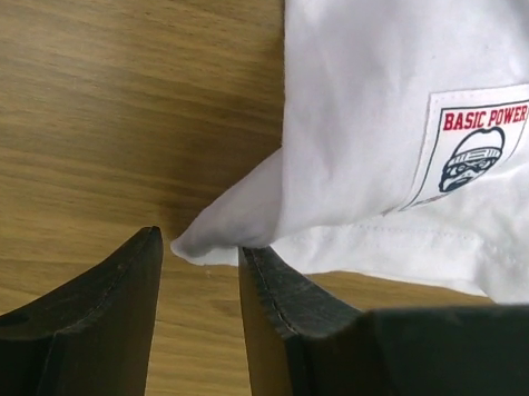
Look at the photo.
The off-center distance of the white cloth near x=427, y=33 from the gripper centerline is 5.7 centimeters right.
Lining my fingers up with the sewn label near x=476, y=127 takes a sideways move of 7.4 centimeters right.
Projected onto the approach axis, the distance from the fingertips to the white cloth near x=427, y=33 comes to 1.4 centimeters.
